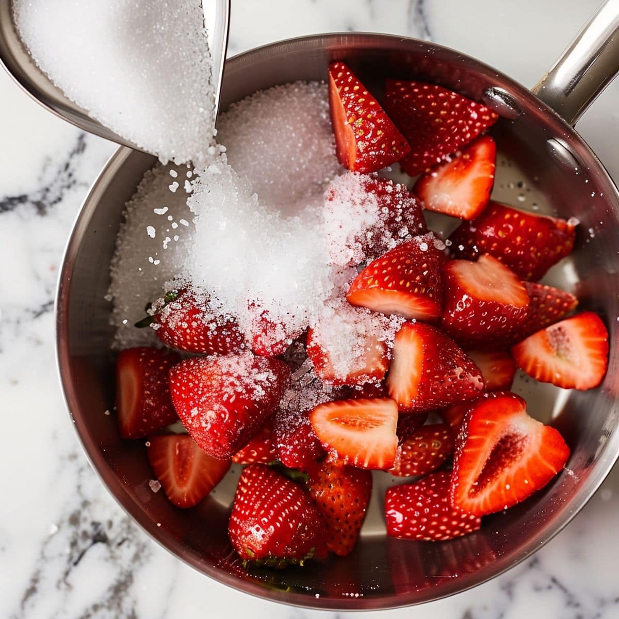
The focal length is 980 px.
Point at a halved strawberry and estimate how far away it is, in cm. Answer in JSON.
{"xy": [502, 455], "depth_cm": 30.7}
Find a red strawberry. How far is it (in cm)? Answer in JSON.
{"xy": [515, 239], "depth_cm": 31.5}
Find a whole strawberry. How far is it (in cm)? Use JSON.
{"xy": [275, 520], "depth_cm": 29.9}
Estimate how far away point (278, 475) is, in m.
0.317
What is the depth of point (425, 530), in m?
0.313
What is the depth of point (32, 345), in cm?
32.7
